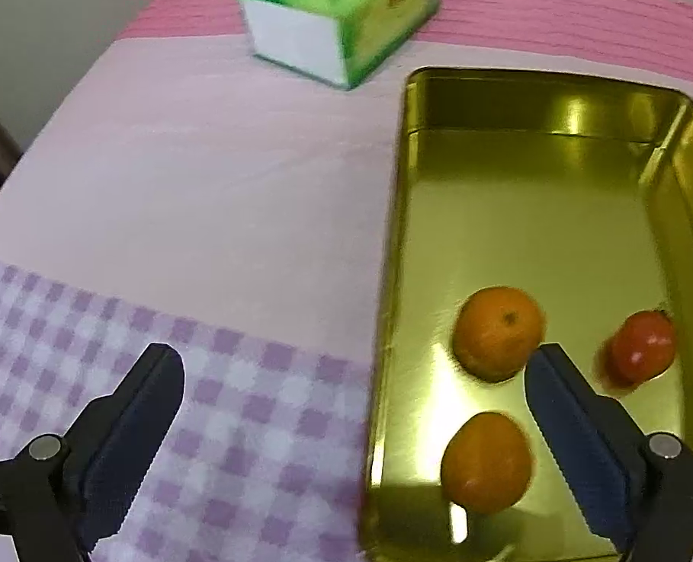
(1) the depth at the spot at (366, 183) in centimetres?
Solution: 25.6
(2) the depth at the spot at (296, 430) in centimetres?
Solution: 19.9
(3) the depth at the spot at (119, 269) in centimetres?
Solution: 24.8
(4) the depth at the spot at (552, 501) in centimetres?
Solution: 17.0
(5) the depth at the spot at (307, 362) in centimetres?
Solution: 21.2
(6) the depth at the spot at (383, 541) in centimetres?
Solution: 17.2
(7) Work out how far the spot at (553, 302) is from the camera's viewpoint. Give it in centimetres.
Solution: 21.0
